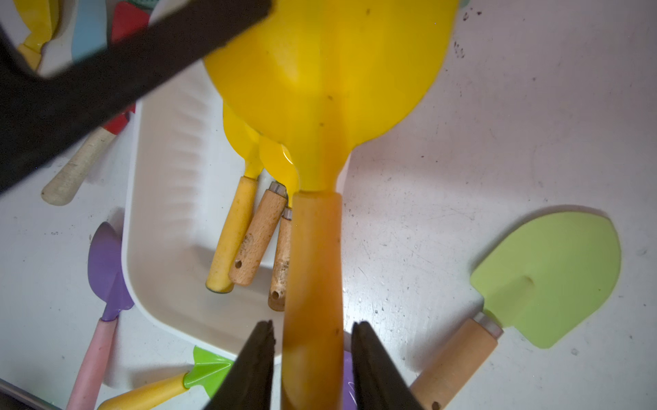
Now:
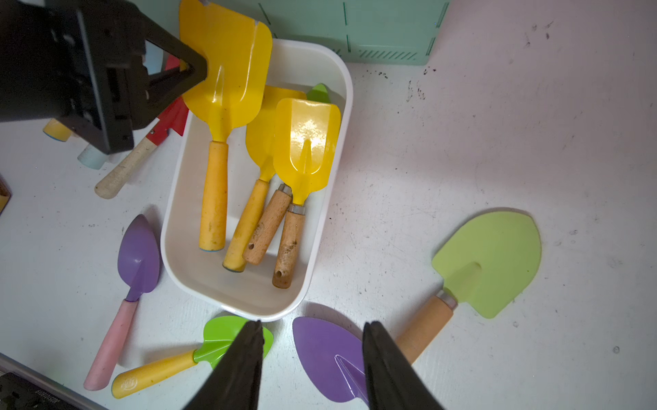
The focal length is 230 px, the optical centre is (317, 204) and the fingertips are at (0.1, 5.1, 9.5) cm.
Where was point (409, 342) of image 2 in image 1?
[443, 382]
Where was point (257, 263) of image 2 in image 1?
[247, 284]
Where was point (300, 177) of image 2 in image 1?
[296, 173]
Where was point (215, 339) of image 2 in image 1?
[206, 362]
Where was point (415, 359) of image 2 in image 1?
[450, 401]
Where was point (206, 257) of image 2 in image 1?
[186, 273]
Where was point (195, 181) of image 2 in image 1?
[160, 182]
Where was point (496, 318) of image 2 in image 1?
[552, 347]
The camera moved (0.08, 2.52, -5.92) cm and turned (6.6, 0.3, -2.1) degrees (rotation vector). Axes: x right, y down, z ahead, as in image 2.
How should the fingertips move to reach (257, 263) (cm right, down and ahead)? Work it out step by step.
Same point in image 1: (247, 284)
Lens distortion: small
With the camera's turn undone = (247, 284) rotated by (-6.6, -0.3, 2.1) degrees = (239, 312)
Parallax in y = 312 - 263 = 49 px
Pixels from centre = 312 - 204 = 108 px
Depth = (focal length × move down - pixels from centre × move ahead) / parallax = (230 × 2.52 - 108 × (-5.92)) / 49 = (579.6 - (-639.36)) / 49 = 1218.96 / 49 = 24.9 cm
Right of the camera ≈ -6.5 cm
Down from the camera ≈ 5.9 cm
From the fingertips = (right, down, depth) - fingertips = (-6.5, 5.9, 24.9) - (0.1, 5.1, 9.5) = (-6.6, 0.8, 15.4) cm
Would the fingertips close on that exact spot? no
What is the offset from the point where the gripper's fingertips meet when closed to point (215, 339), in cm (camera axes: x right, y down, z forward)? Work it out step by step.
Same point in image 1: (206, 362)
Lens distortion: small
With the camera's turn undone = (206, 362) rotated by (-6.6, -0.3, 2.1) degrees = (187, 400)
Parallax in y = 400 - 339 = 61 px
Pixels from centre = 400 - 204 = 196 px
Depth = (focal length × move down - pixels from centre × move ahead) / parallax = (230 × 2.52 - 196 × (-5.92)) / 61 = (579.6 - (-1160.32)) / 61 = 1739.92 / 61 = 28.5 cm
Right of the camera ≈ -12.7 cm
Down from the camera ≈ 15.6 cm
From the fingertips = (right, down, depth) - fingertips = (-12.7, 15.6, 28.5) - (0.1, 5.1, 9.5) = (-12.8, 10.5, 19.0) cm
Would the fingertips close on that exact spot? no
